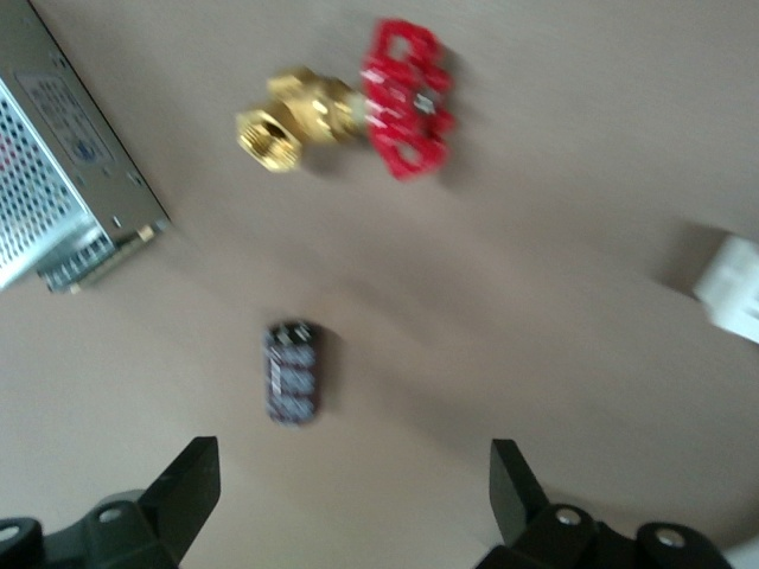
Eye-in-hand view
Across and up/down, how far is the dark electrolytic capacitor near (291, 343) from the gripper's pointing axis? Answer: left by 34 mm; up by 32 mm
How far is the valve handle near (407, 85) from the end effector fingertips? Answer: 128 mm
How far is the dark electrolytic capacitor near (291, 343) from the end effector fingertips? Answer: 75 mm
